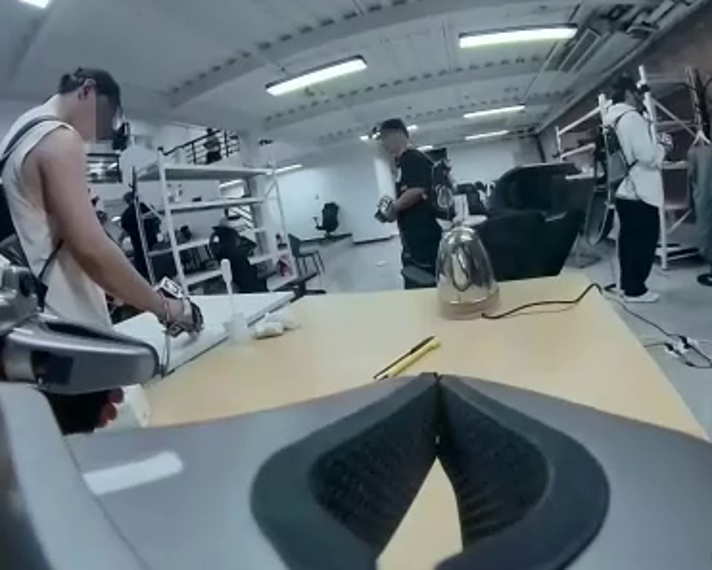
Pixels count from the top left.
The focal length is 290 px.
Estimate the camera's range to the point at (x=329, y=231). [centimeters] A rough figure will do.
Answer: 542 centimeters
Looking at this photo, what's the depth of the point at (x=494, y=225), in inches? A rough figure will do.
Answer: 29 inches
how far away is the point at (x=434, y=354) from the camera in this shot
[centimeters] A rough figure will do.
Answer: 55 centimeters
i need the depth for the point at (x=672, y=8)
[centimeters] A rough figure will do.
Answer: 77 centimeters
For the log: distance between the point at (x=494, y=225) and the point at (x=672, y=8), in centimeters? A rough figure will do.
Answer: 303 centimeters
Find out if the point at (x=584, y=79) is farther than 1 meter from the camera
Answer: yes
